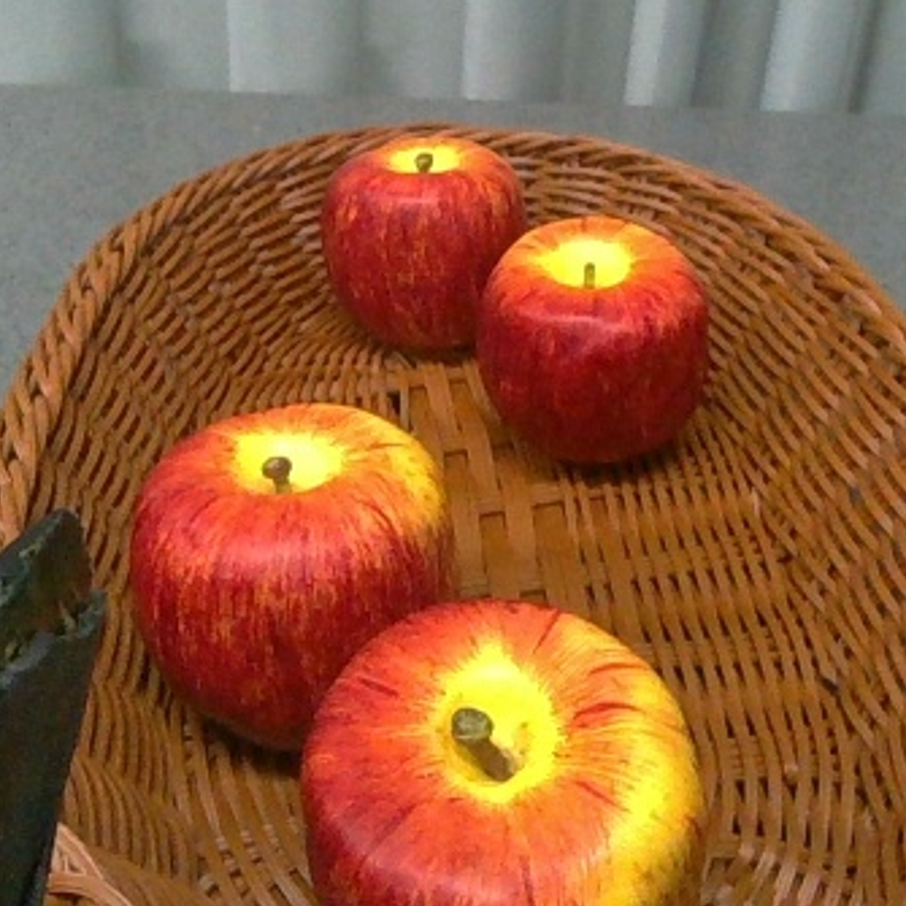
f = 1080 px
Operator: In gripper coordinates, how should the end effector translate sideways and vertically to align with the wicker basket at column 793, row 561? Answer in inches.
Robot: 3.6 to the right / 5.5 down
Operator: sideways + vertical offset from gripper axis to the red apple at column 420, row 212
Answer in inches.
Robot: 0.4 to the left / 3.2 down
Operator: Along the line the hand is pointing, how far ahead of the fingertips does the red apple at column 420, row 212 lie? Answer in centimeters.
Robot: 23.4
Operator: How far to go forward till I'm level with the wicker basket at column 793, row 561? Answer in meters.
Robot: 0.140
